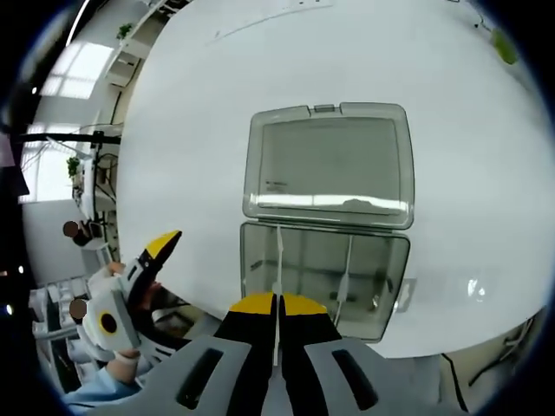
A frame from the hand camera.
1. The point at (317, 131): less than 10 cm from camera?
No.
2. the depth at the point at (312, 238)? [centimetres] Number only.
20
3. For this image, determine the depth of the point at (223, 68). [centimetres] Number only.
24
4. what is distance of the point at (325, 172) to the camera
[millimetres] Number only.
165
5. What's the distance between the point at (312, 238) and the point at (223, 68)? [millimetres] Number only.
315
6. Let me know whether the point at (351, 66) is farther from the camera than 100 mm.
Yes.
